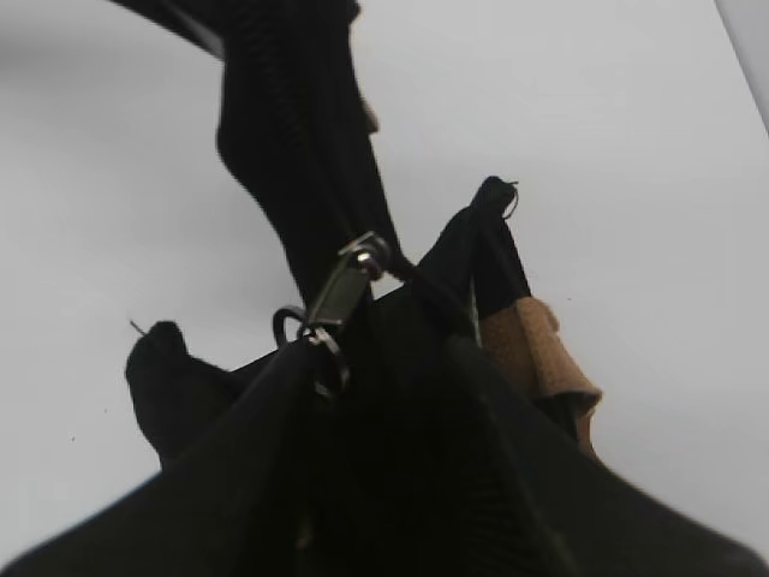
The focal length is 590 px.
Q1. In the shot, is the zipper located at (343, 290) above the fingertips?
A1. yes

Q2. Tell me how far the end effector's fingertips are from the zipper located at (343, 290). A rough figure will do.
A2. 24 mm

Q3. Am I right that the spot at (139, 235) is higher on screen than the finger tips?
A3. yes

